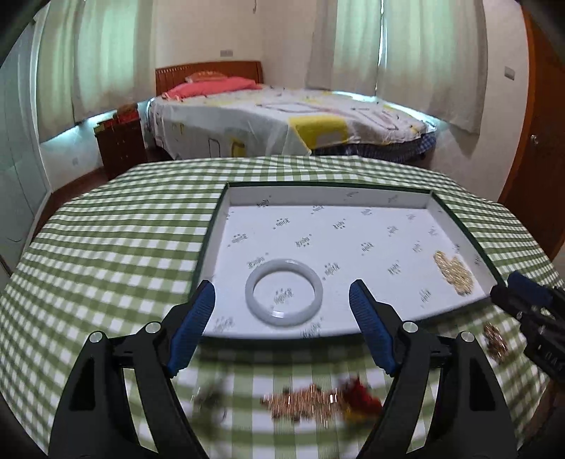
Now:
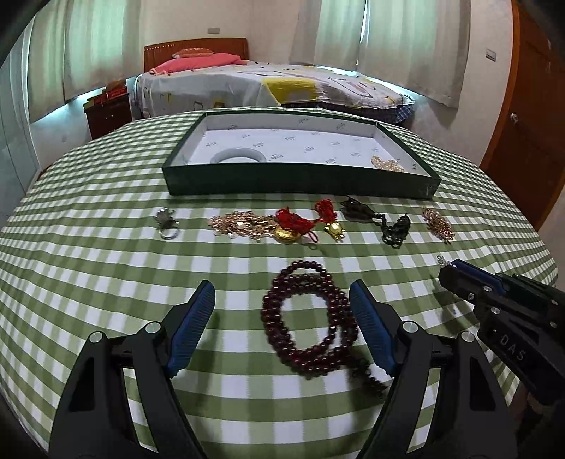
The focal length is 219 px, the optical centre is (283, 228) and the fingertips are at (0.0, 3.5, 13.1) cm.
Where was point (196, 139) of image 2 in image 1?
[220, 229]
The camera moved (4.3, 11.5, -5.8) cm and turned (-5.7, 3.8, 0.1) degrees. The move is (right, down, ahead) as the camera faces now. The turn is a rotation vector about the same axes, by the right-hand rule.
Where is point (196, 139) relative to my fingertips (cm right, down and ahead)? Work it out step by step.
Same point in image 1: (220, 229)
Lens distortion: too large to triangulate
Estimated depth ≈ 29.0 cm
Right of the camera ≈ -13.0 cm
Down from the camera ≈ -13.2 cm
Offset = (right, down, depth) - fingertips = (-13.0, -13.2, 29.0) - (0.0, 3.5, 13.1) = (-13.0, -16.7, 15.9) cm
If I closed now, would that point be between the fingertips? no
